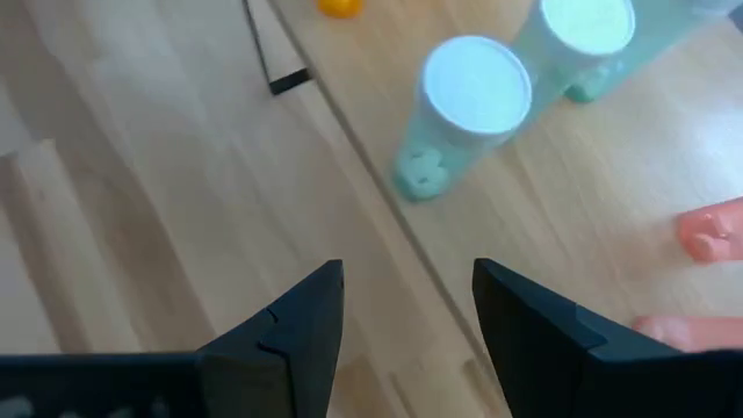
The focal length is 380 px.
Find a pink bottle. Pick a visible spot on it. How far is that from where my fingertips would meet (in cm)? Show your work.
Where the fingertips would meet: at (415, 273), depth ≈ 10.9 cm
Pink bottle: at (711, 225), depth ≈ 14.9 cm
Forward = object depth - fingertip depth = 14.9 - 10.9 = 4.0 cm
Right of the fingertips ≈ 12.2 cm
Down from the fingertips ≈ -1.2 cm
Straight-line distance = sqrt(forward^2 + right^2 + down^2) = sqrt(4.0^2 + 12.2^2 + (-1.2)^2) = 12.9 cm
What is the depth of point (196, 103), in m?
0.29
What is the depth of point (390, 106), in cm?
15.2
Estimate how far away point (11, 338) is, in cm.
24.1
